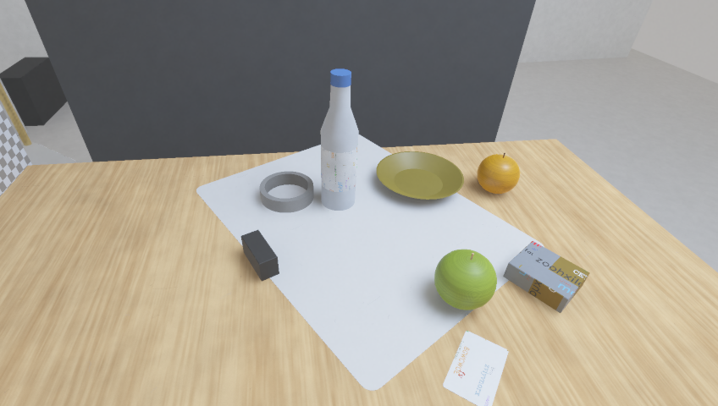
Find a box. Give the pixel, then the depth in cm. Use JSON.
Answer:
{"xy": [546, 276], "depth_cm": 54.0}

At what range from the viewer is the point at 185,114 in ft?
3.303

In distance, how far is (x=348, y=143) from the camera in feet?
1.981

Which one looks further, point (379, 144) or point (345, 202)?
point (379, 144)

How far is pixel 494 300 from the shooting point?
0.540 meters

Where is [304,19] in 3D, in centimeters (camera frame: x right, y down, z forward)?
(-12.8, -43.3, 92.2)

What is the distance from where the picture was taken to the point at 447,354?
471mm

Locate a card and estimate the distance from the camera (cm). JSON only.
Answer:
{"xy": [476, 370], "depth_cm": 45.6}

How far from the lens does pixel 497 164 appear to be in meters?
0.705

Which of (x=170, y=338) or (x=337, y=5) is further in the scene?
(x=337, y=5)

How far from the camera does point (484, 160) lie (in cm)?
72.9

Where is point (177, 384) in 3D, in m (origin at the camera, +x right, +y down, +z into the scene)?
(-0.198, 0.198, 0.426)

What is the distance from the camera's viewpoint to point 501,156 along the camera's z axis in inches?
28.24

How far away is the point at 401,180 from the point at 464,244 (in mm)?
192

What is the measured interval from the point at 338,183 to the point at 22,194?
54.5cm

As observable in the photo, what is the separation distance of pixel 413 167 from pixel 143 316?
532 millimetres

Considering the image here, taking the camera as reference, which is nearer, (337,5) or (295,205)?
(295,205)

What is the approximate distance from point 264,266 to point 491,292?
29.8 cm

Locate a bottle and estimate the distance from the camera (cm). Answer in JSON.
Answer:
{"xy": [339, 145], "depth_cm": 60.2}

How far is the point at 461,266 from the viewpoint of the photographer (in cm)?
49.0
